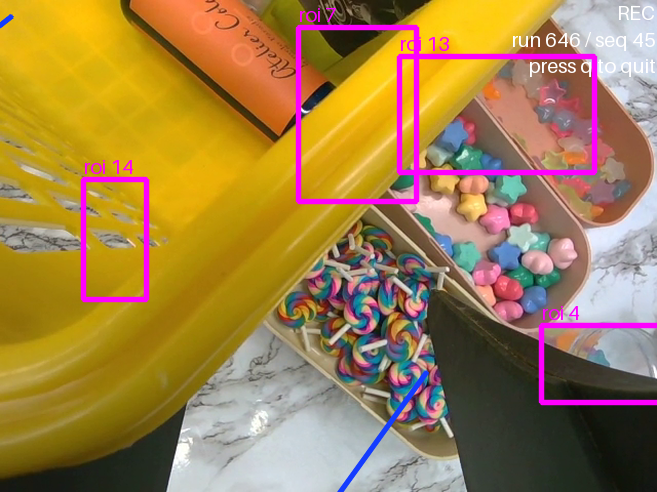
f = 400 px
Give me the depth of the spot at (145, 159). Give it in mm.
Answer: The spot at (145, 159) lies at roughly 264 mm from the camera.
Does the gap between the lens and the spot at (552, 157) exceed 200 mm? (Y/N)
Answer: Y
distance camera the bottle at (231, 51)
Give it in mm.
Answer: The bottle at (231, 51) has a depth from the camera of 230 mm.
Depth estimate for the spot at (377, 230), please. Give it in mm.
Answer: The camera is separated from the spot at (377, 230) by 273 mm.
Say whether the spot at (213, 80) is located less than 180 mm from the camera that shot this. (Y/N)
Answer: N
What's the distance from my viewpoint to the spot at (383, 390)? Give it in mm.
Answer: The camera's distance to the spot at (383, 390) comes out to 275 mm.
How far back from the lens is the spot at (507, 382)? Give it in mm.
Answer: The estimated depth of the spot at (507, 382) from the camera is 80 mm.
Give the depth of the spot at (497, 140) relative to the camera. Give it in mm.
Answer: The spot at (497, 140) lies at roughly 297 mm from the camera.
